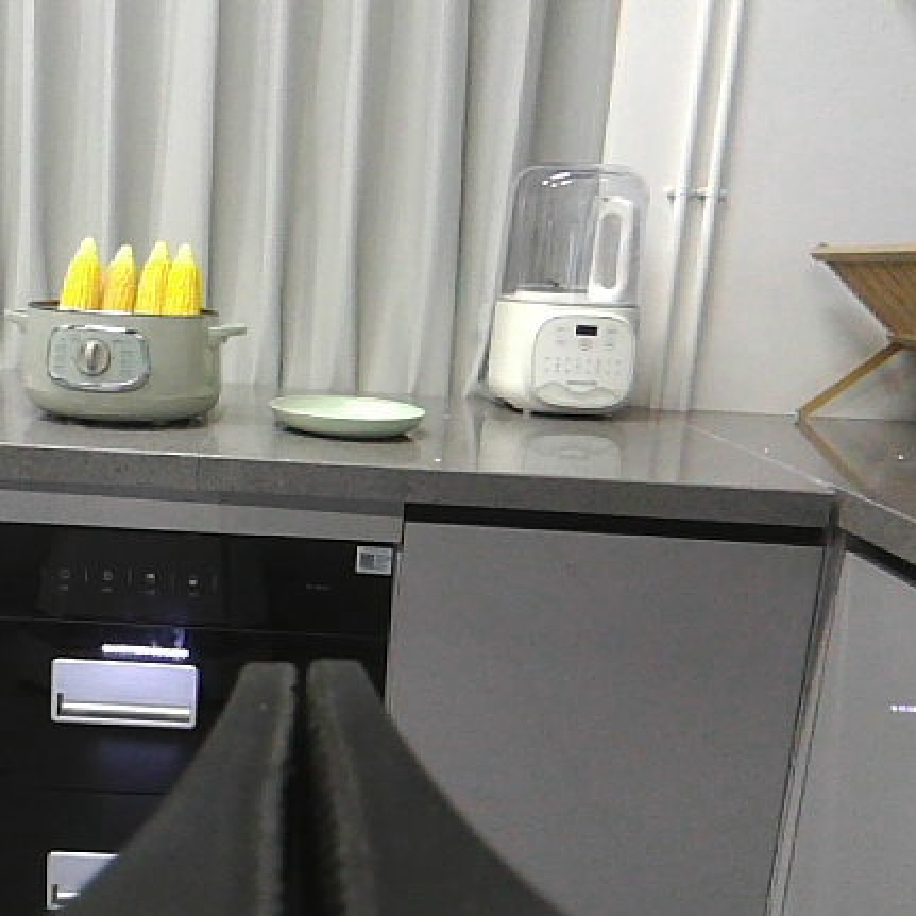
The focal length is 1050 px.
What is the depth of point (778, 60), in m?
1.64
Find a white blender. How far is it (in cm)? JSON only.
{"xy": [564, 330], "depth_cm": 151.9}
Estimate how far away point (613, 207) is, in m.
1.53
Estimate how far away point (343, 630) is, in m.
1.16
